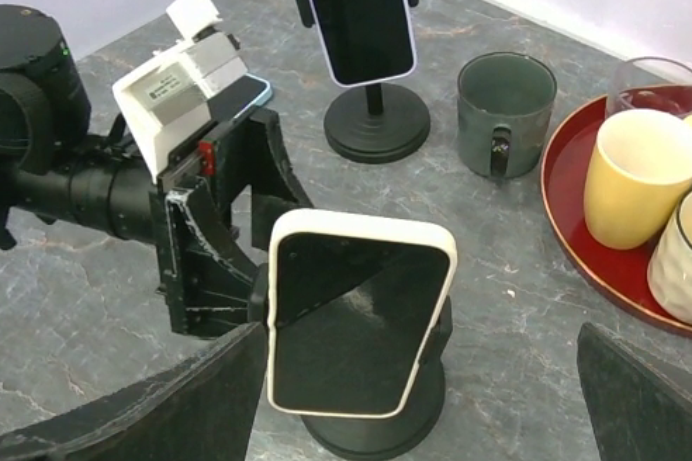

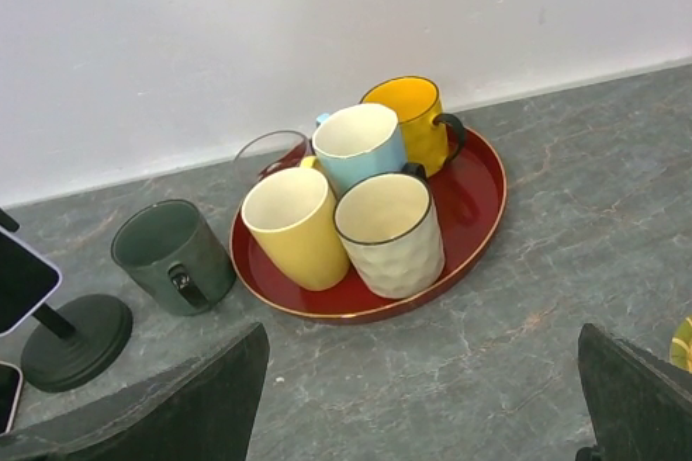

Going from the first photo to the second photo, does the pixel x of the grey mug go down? yes
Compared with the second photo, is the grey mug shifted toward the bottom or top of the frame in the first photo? top
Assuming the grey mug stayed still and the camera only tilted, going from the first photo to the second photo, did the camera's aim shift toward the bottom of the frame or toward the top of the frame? toward the top of the frame
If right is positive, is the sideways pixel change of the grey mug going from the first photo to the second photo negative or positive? negative
